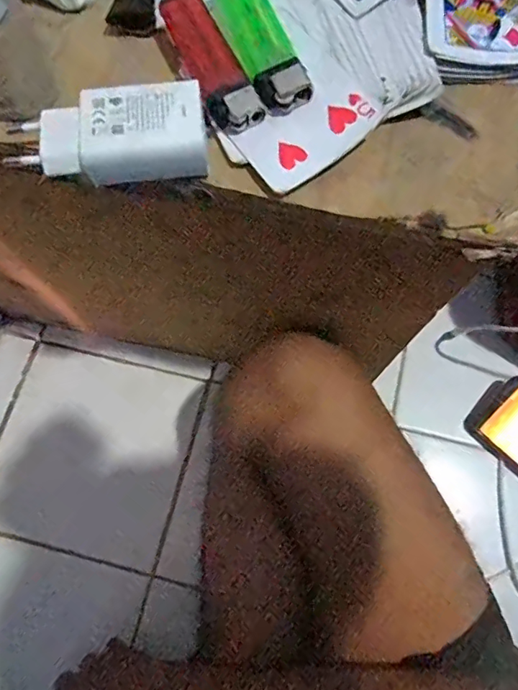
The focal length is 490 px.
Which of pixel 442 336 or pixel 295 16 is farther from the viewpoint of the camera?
pixel 442 336

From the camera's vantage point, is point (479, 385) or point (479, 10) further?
point (479, 385)

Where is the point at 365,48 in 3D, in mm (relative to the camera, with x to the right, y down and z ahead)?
(51, -142, 234)

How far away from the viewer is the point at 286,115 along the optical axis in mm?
230

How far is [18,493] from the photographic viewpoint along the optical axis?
1.745 ft

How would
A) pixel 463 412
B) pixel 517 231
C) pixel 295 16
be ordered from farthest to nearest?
pixel 463 412 > pixel 295 16 > pixel 517 231

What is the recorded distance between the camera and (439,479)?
0.520m

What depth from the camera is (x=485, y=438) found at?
0.519 meters

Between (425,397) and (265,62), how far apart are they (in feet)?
1.335

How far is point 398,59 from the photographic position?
232 millimetres

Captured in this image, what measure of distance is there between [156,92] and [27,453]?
45.3 centimetres

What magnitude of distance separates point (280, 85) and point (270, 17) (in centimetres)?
4.4

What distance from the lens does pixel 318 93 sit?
22.8 cm

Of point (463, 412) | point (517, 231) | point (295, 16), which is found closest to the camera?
point (517, 231)

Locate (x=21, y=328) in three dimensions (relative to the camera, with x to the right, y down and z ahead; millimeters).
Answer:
(-273, -19, 579)

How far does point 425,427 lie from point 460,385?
0.064m

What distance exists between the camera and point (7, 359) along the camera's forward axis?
57.7 cm

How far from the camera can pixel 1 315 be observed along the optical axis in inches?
22.22

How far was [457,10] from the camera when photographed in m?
0.242

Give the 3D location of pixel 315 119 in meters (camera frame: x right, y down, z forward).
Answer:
(0.026, -0.105, 0.228)

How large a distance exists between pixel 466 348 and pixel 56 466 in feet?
1.558

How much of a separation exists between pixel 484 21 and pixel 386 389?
36.7cm

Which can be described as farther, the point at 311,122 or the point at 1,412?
the point at 1,412
